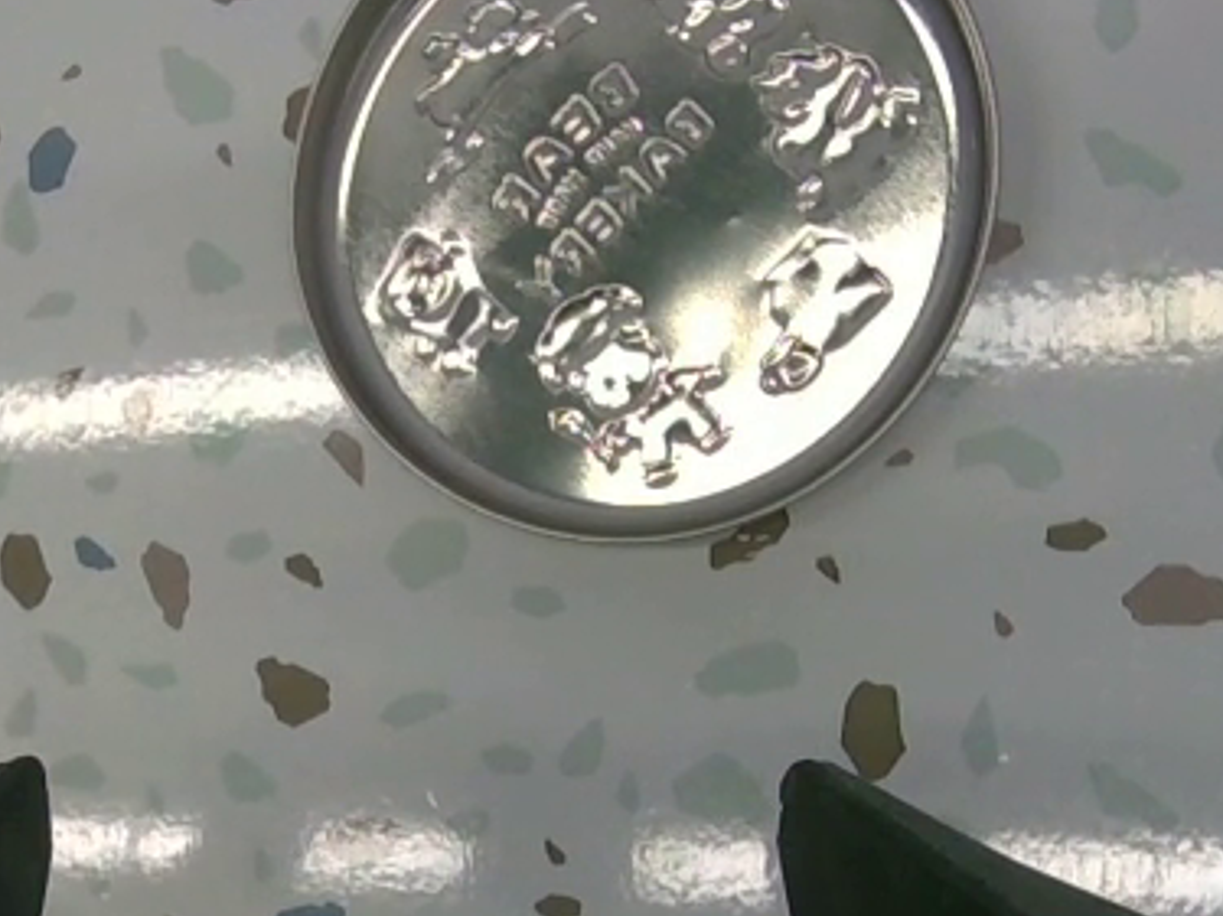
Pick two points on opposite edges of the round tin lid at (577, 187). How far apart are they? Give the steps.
Real size: about 13.9 cm
Edge pixels: (298, 187), (993, 187)
Apparent size = 993 - 298 = 695 px
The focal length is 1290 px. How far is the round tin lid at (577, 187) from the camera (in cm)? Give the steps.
Distance = focal length * real size / apparent size = 1290 * 13.9 / 695 = 25.8 cm
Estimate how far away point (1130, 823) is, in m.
0.246
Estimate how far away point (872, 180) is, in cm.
24.4
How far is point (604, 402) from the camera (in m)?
0.266
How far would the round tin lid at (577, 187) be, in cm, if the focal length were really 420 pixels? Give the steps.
Distance = focal length * real size / apparent size = 420 * 13.9 / 695 = 8.4 cm
